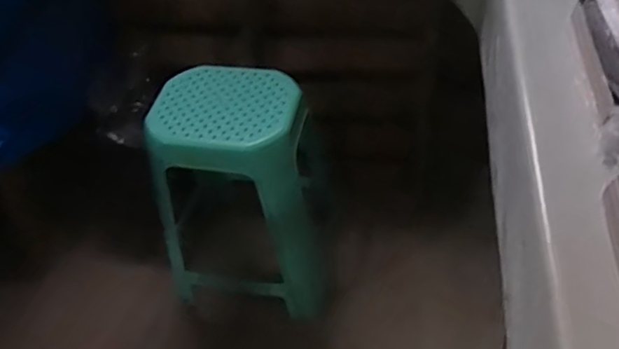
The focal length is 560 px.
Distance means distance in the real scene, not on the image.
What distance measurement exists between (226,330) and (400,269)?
0.48 m

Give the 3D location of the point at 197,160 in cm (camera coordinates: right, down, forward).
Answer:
(-22.7, -2.8, 112.4)

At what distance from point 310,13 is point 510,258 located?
90.8 cm

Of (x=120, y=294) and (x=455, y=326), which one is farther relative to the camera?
(x=120, y=294)

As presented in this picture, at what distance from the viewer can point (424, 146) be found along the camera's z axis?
5.005 ft

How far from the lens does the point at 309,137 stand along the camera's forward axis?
4.763ft

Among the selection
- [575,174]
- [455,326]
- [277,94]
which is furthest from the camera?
[455,326]

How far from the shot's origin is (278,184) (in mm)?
1183

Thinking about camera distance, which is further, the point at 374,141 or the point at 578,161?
the point at 374,141

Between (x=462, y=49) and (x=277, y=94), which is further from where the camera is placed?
(x=462, y=49)

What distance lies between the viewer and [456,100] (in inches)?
58.42

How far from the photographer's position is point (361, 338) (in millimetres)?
1399

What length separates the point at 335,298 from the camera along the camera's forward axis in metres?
1.47

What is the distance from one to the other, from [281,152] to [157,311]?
0.63 m

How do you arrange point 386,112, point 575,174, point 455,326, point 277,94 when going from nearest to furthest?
point 575,174 < point 277,94 < point 455,326 < point 386,112

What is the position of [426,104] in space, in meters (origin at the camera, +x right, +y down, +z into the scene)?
(0.314, -0.189, 1.496)

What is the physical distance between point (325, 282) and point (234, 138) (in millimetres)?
554

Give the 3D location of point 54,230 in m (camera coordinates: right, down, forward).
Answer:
(-0.703, 0.155, 1.530)

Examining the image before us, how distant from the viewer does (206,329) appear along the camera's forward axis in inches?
56.37

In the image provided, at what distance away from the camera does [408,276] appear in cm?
146.2

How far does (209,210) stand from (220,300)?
0.847 ft

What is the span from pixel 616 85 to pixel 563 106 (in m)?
0.08

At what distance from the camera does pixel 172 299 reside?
1.46 metres
